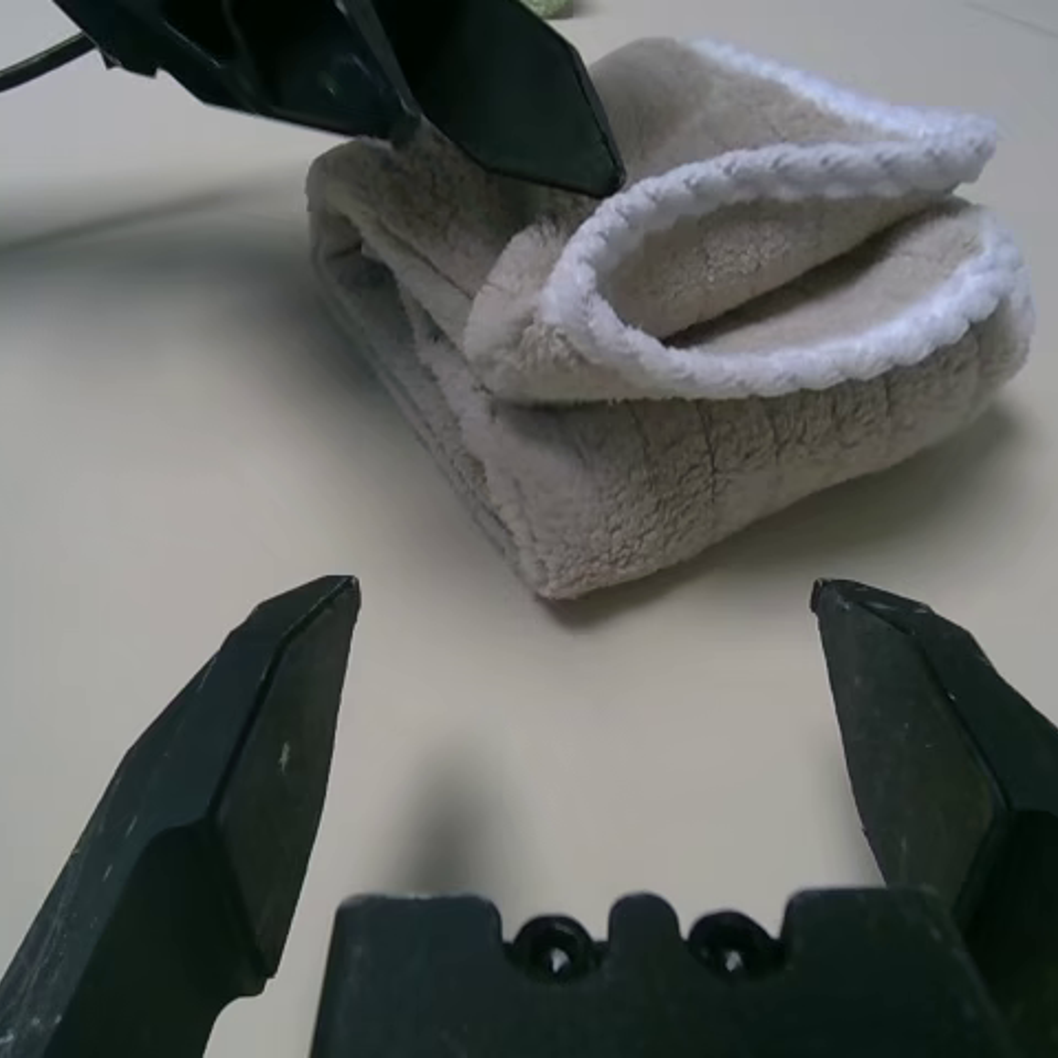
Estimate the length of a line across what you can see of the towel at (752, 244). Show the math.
True span ~ 13.7 cm
Edge pixels: (397, 402), (996, 136)
Span in pixels = sqrt((996 - 397)**2 + (402 - 136)**2) = 655 px
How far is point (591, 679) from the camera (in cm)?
15.4
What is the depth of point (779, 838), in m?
0.13
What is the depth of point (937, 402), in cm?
16.7
